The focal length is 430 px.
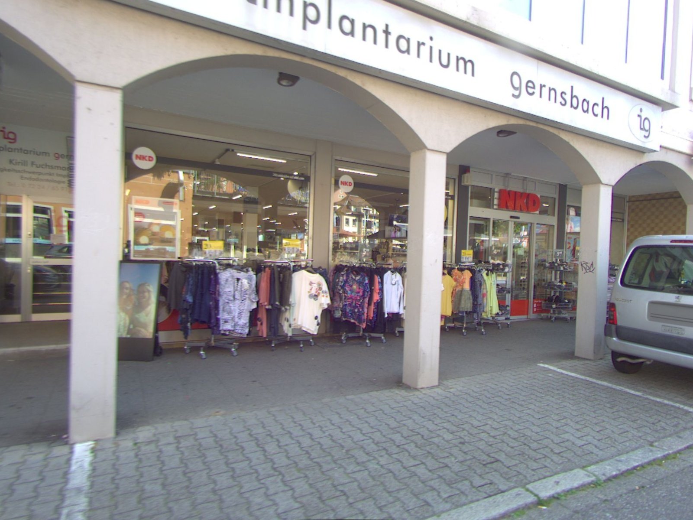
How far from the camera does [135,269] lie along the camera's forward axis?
5.70 metres

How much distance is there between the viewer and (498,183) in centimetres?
962

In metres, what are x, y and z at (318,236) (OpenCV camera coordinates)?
(-0.49, -0.38, 7.39)

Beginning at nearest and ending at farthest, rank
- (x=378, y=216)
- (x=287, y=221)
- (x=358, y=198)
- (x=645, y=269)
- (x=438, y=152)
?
(x=438, y=152) < (x=645, y=269) < (x=358, y=198) < (x=378, y=216) < (x=287, y=221)

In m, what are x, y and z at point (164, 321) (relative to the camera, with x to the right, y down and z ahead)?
(-2.68, 0.87, 6.29)

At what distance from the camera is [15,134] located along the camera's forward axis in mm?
7162

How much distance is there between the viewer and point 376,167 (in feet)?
27.7

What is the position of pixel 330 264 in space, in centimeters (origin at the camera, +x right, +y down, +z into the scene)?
(-30, 8, 821)

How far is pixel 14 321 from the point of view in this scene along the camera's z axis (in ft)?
23.5

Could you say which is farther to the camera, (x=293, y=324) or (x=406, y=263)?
(x=293, y=324)

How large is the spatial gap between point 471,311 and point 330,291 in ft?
9.13

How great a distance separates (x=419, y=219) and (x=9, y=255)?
28.4 feet

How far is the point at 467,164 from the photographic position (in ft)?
30.0

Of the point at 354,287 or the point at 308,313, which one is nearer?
the point at 308,313

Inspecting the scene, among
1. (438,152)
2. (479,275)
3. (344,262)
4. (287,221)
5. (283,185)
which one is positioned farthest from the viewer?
(287,221)

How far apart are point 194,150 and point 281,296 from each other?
3.38 meters

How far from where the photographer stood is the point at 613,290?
5.50 m

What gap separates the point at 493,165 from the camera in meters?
9.20

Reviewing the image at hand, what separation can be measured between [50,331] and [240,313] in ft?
9.45

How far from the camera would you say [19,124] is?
7205mm

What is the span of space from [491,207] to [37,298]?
31.5 ft

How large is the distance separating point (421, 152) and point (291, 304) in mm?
2814
